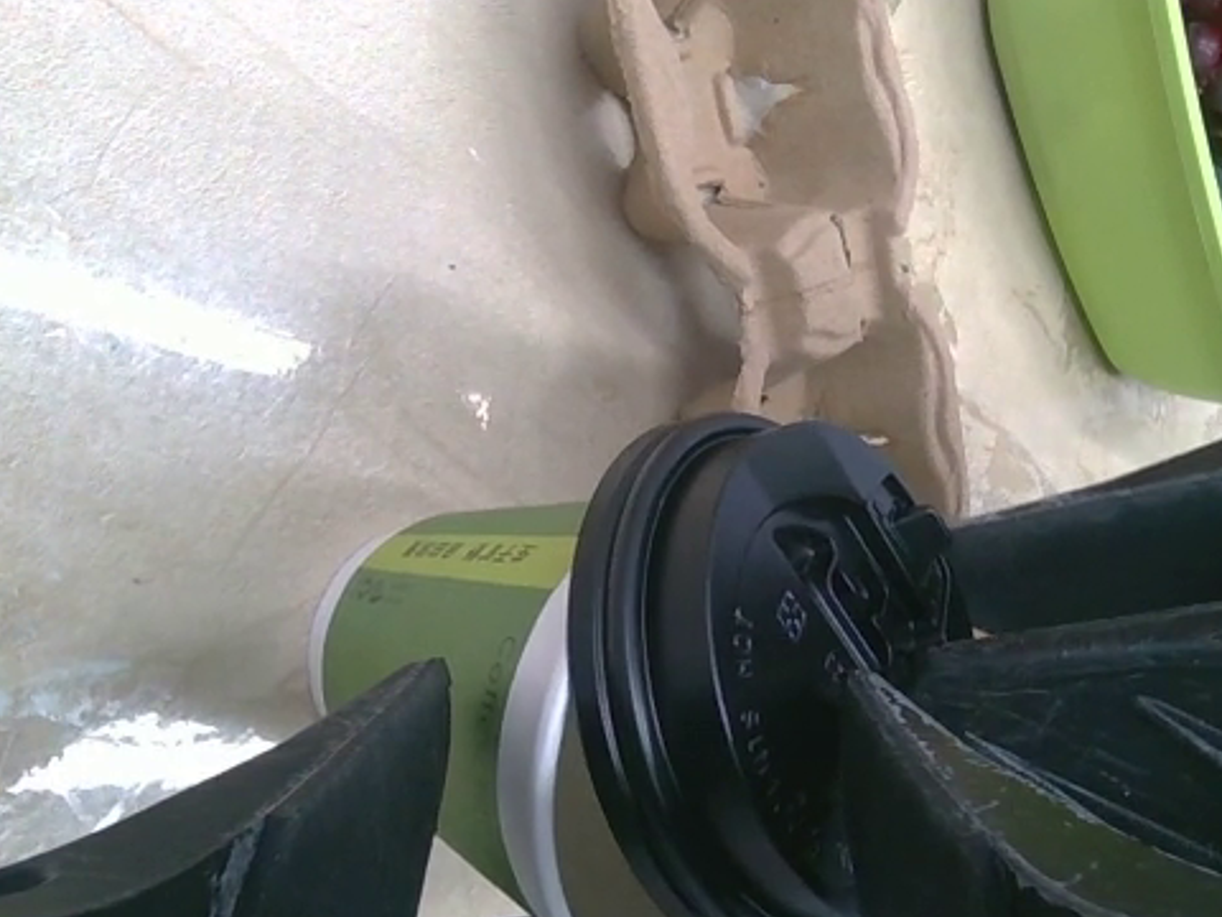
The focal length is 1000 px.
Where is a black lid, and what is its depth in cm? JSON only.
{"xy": [762, 556], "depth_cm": 14.4}
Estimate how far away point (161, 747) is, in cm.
19.7
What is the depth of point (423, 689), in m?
0.133
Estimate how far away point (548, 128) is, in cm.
25.3
